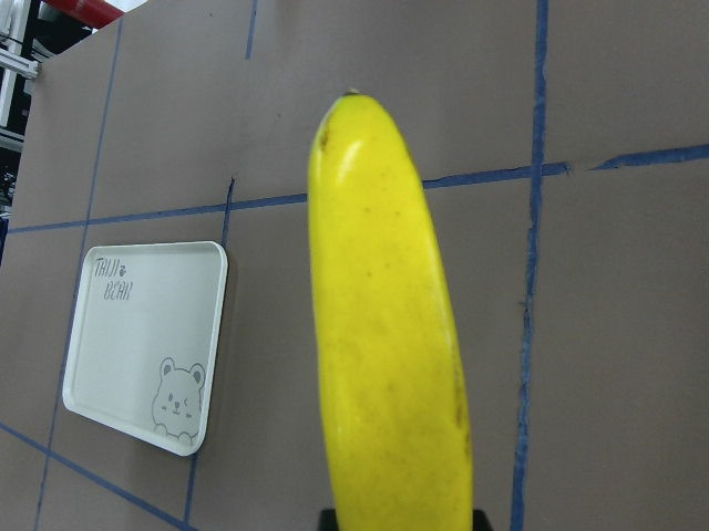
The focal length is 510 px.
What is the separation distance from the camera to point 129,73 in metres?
0.92

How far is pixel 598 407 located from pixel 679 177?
6.73 inches

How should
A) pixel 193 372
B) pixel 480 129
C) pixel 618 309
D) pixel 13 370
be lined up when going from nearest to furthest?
pixel 618 309
pixel 480 129
pixel 193 372
pixel 13 370

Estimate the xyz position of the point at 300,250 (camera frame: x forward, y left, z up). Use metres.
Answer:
(0.574, 0.062, 0.015)

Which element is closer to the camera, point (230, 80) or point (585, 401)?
point (585, 401)

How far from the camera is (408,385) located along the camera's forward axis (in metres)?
0.12

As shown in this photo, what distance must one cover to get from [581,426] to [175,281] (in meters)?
0.55

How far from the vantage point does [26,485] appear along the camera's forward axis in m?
0.90

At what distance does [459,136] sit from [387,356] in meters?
0.39

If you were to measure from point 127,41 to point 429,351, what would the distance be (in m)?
1.02

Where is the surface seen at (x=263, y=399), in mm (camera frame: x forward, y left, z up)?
(571, 103, -152)

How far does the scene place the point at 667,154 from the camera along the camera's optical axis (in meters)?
0.36

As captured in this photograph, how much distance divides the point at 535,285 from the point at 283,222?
30.6cm

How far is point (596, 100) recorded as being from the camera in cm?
39.9

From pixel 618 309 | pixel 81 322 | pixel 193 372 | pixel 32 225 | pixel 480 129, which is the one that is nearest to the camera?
pixel 618 309

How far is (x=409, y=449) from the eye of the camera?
0.11 meters

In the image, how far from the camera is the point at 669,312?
346mm

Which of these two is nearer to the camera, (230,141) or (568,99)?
(568,99)

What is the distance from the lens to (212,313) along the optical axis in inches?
25.52

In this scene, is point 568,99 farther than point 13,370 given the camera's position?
No

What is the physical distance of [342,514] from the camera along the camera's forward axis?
0.387 ft

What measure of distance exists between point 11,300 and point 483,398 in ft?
3.53

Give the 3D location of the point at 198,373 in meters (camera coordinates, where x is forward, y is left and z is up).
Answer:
(0.647, 0.198, -0.139)
